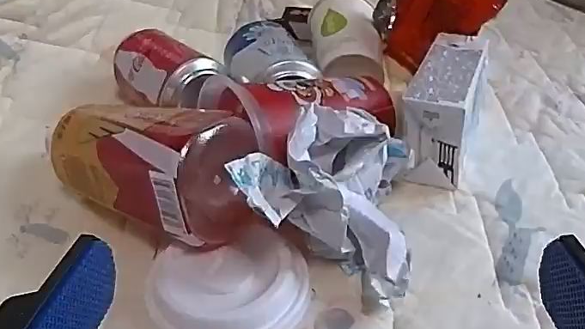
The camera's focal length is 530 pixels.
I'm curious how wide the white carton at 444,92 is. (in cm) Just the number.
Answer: 4.6
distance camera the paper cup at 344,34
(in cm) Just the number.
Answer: 42.5
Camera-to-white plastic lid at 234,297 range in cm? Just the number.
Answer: 25.4
